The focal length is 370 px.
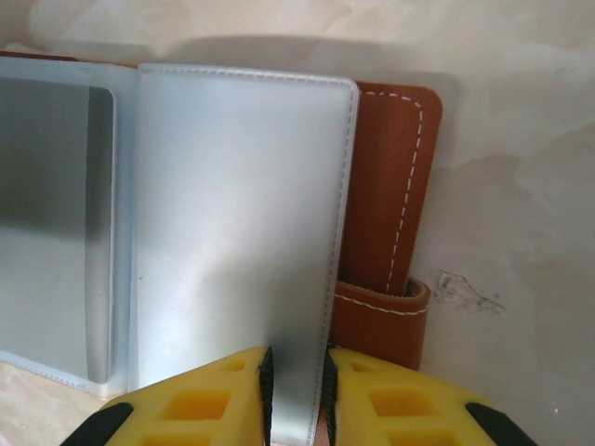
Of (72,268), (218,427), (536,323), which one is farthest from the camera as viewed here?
(72,268)

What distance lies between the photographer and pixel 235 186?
81 mm

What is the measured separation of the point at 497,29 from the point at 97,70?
9.2cm

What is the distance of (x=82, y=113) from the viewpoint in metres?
0.094

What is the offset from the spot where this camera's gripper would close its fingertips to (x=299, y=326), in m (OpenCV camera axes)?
(0.000, -0.012, -0.009)

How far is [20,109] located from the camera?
0.334 feet

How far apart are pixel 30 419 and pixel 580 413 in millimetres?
185

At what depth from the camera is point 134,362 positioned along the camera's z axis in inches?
4.13

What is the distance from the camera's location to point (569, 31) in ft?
0.225

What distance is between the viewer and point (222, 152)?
80mm

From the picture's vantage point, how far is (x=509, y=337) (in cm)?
8.0

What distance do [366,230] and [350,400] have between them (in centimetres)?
3.4

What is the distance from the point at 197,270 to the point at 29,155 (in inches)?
2.47

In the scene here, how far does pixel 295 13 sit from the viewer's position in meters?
0.085

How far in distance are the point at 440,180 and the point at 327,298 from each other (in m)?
0.036

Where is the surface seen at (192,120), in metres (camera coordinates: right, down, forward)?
(-0.023, -0.024, 0.081)

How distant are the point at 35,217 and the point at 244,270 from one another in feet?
0.227

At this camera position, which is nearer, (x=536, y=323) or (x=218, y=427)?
(x=218, y=427)

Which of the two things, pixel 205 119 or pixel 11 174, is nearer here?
pixel 205 119

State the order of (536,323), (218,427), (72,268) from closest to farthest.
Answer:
(218,427)
(536,323)
(72,268)

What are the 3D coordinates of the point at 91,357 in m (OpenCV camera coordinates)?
(-0.062, 0.039, 0.110)

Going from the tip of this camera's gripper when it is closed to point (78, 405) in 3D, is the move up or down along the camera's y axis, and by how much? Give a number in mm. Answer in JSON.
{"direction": "down", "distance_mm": 31}

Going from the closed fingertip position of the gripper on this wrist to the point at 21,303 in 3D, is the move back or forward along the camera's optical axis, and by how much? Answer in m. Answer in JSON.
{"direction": "forward", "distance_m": 0.022}

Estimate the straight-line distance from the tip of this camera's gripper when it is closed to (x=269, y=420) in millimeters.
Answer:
15

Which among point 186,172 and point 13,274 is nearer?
point 186,172

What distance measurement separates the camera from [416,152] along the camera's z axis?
74 millimetres

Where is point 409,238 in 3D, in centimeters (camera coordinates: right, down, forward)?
(2.4, 0.2, 7.8)
